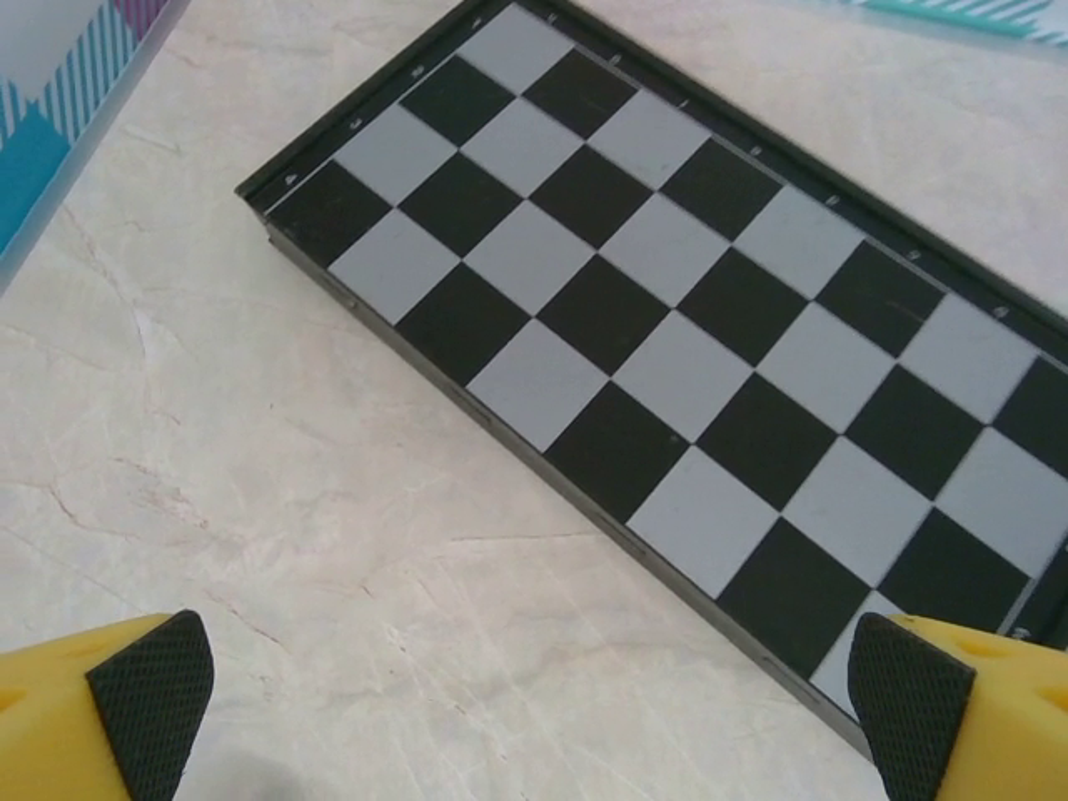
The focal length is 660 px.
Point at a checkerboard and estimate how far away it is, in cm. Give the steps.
Location: (668, 319)
Opposite edges: (395, 68), (1032, 592)
Size in pixels = sqrt((1032 - 395)^2 + (592 - 68)^2) = 825 px
True size ≈ 33.4 cm
Distance from the camera = focal length * true size / size in pixels = 660 * 33.4 / 825 = 26.7 cm
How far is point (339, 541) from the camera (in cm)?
27.6
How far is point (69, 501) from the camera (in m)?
0.282
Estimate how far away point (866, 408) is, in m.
0.248
